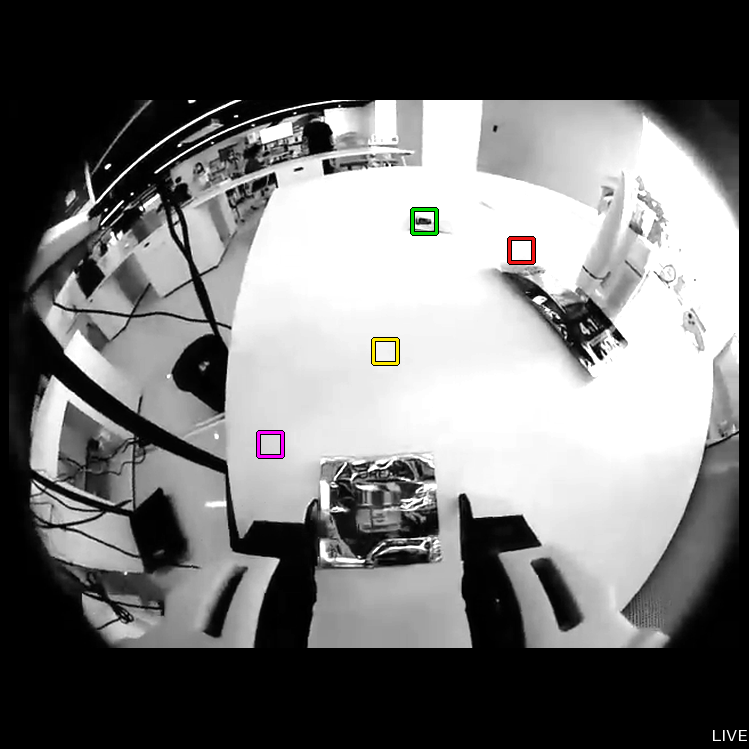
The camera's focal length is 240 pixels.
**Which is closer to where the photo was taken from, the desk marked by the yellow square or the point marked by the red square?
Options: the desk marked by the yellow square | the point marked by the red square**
the desk marked by the yellow square

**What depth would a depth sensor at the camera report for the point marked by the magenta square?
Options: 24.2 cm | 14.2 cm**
14.2 cm

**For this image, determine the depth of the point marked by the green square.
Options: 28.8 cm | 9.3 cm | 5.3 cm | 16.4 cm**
28.8 cm

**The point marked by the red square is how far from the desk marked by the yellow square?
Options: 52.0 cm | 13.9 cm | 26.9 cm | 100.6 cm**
26.9 cm

